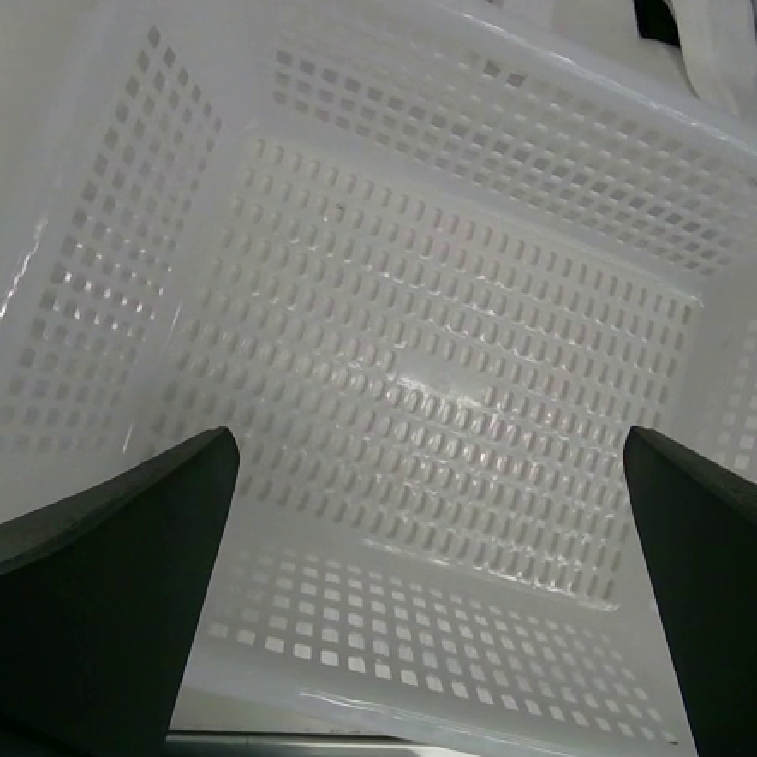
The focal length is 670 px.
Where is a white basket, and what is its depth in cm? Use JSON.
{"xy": [341, 216], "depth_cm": 34.1}
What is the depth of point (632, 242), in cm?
35.5
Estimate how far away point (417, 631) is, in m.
0.285
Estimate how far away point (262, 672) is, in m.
0.228
